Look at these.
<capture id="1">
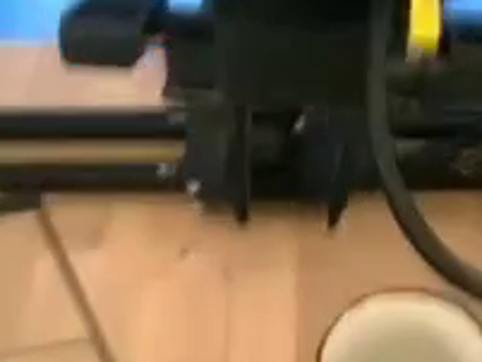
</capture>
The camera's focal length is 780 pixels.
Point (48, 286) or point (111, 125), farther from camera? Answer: point (111, 125)
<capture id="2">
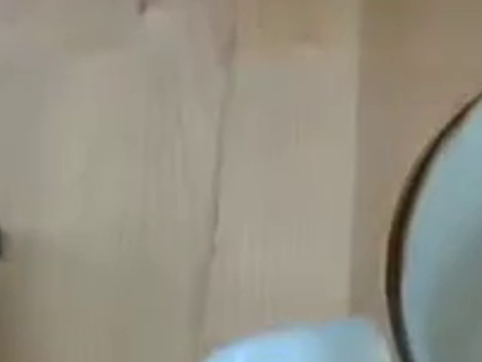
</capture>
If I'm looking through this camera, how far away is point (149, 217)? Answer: around 266 mm
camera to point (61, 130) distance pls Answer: around 289 mm
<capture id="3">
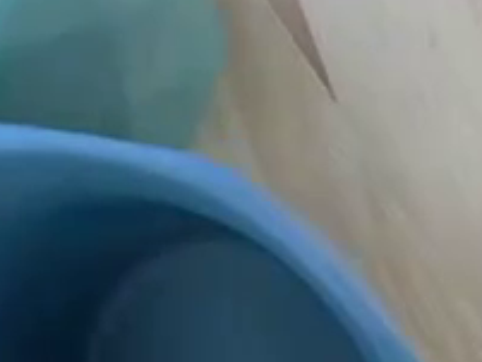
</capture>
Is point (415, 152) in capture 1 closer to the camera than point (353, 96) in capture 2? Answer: nope
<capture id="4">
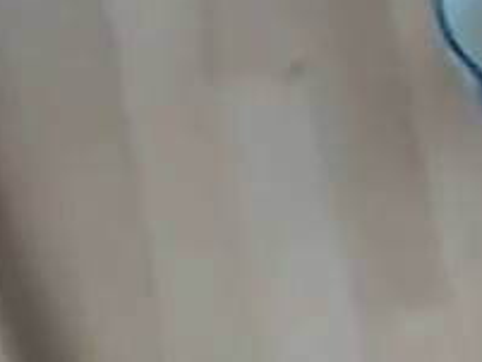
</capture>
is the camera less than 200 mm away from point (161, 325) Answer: nope
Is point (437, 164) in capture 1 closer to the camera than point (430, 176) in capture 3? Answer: nope
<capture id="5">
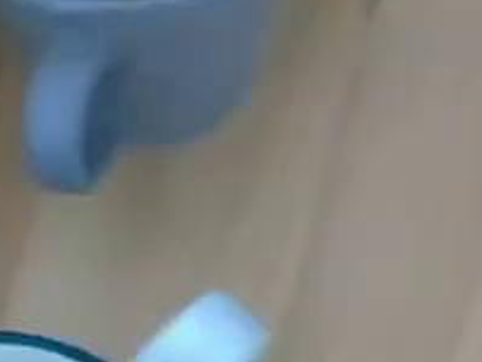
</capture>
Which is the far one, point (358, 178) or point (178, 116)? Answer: point (358, 178)
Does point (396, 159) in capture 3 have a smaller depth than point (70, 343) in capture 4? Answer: yep
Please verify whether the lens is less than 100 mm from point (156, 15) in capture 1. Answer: nope
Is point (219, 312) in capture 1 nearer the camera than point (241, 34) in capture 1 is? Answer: nope
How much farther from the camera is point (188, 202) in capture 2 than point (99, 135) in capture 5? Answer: 58 mm
